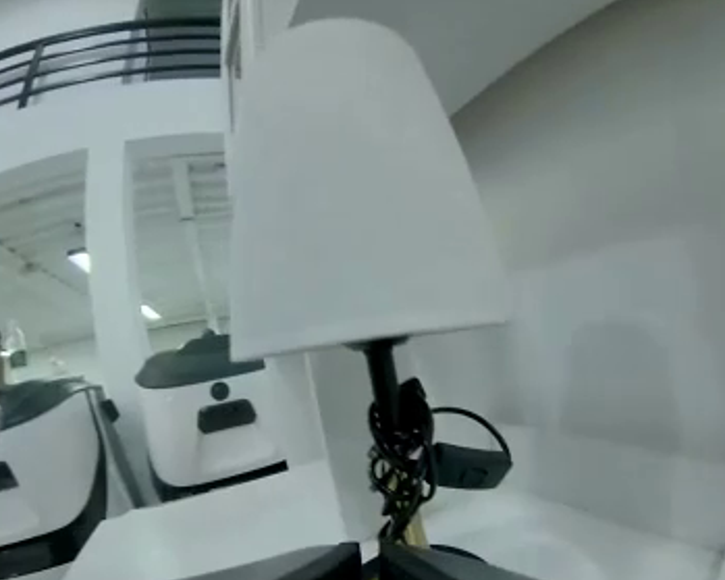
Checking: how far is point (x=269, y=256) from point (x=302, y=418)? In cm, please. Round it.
47
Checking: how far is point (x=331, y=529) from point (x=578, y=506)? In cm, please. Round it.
29
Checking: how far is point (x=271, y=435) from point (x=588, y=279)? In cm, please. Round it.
88
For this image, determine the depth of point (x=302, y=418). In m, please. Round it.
0.52
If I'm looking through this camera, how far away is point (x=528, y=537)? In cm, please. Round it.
23
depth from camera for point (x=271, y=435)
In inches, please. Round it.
33
